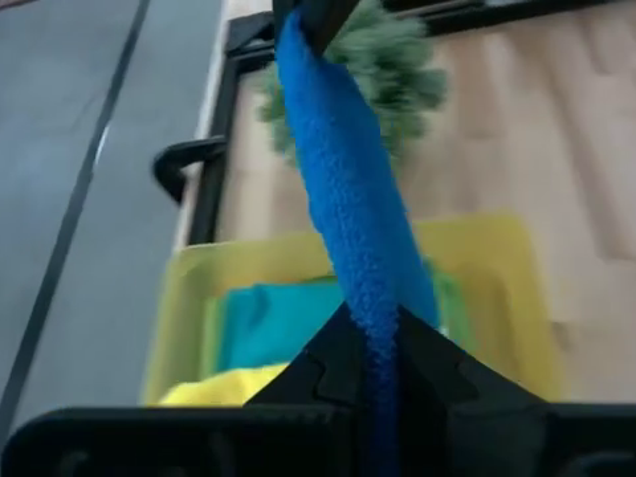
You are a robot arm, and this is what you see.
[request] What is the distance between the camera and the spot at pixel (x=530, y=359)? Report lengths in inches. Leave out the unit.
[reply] 11.3
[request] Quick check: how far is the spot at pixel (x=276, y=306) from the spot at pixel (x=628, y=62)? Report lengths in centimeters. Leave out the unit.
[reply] 38.0
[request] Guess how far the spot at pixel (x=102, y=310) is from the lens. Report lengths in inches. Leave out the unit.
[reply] 58.0
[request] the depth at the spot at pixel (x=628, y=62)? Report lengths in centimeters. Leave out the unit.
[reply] 37.6
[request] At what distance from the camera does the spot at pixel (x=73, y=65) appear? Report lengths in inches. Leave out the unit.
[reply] 88.6
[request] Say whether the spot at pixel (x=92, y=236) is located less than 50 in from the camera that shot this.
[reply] no
